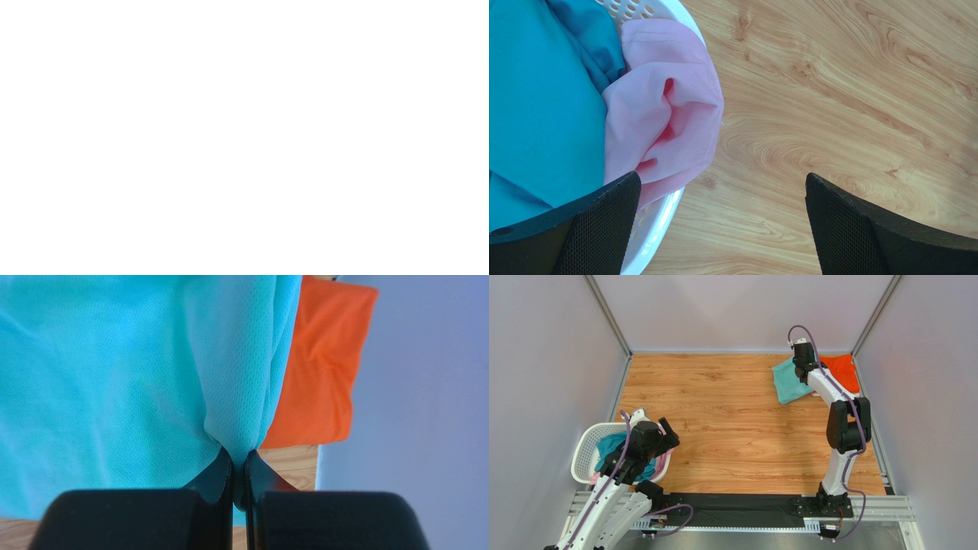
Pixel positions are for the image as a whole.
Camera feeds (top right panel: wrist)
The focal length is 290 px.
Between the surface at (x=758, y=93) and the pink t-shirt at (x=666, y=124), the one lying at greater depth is the surface at (x=758, y=93).
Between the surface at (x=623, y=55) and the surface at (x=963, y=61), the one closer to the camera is the surface at (x=623, y=55).
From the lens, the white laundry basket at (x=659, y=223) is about 20.3 cm away.
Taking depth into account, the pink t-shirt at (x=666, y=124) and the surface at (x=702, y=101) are 3.5 cm apart.
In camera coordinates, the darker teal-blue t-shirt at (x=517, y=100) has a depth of 17.7 cm.
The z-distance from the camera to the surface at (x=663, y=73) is 16.0 cm.
